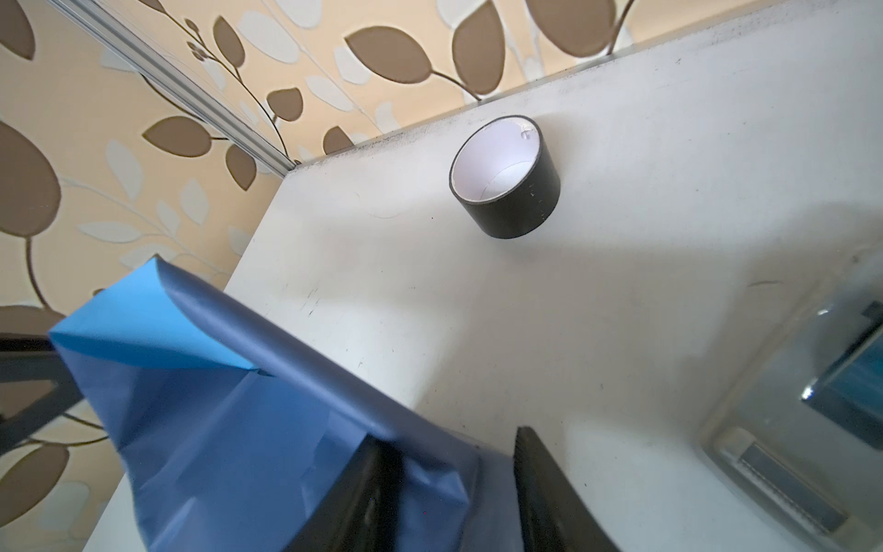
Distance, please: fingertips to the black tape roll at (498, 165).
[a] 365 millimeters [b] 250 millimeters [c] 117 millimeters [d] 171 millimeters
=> [b] 250 millimeters
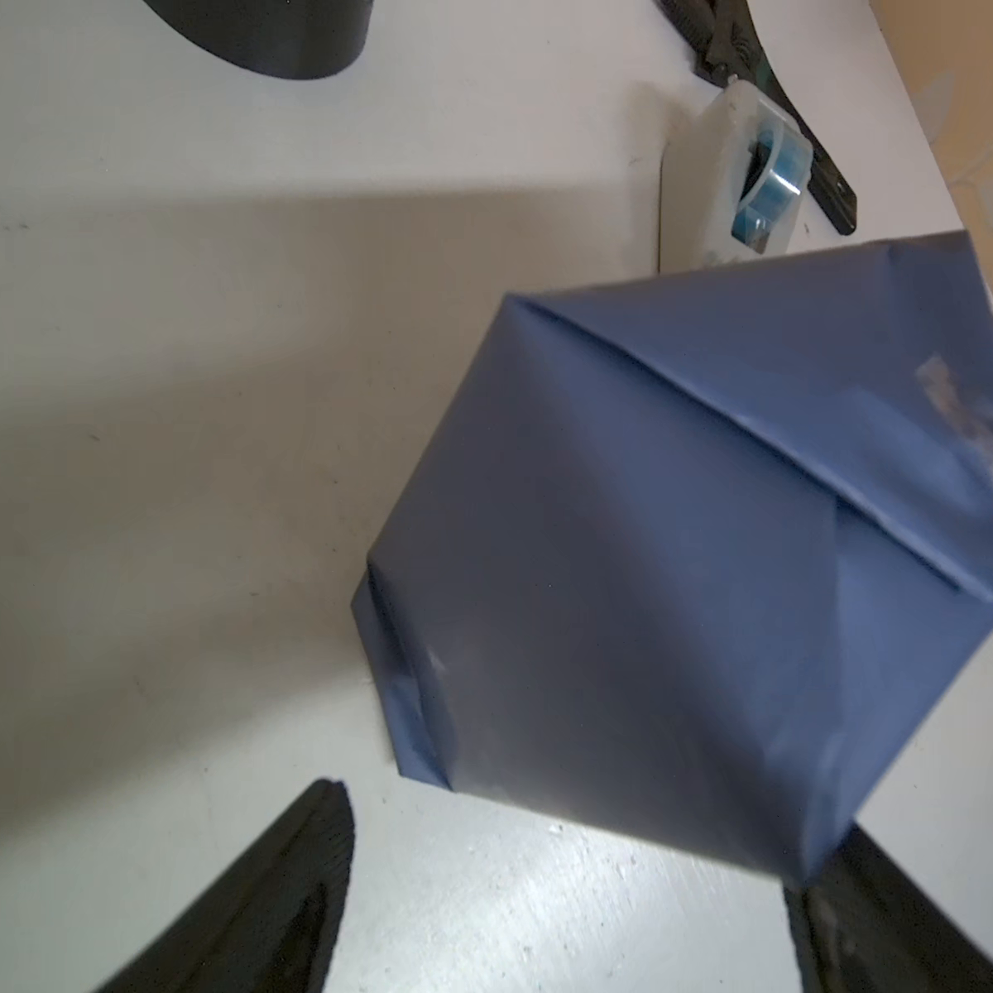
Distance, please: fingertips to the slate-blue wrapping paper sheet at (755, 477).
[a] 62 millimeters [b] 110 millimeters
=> [a] 62 millimeters
